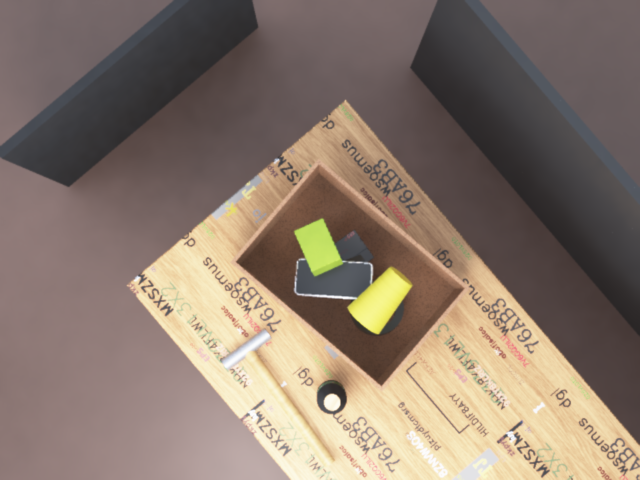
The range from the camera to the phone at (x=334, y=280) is 3.04 m.
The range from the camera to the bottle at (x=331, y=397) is 2.95 m.
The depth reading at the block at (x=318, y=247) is 3.01 m.
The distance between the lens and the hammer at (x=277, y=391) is 3.16 m.
